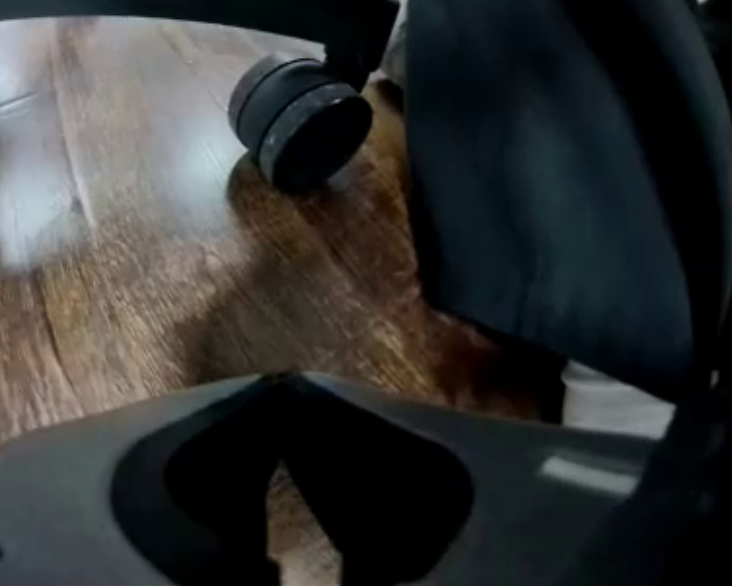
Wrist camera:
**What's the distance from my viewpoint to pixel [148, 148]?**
113 millimetres

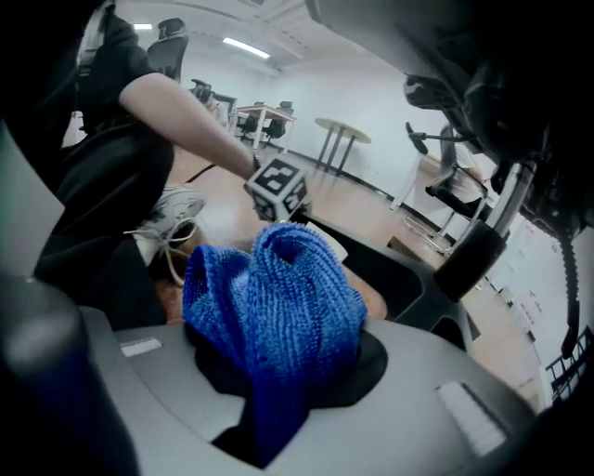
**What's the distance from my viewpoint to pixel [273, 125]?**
2680 millimetres

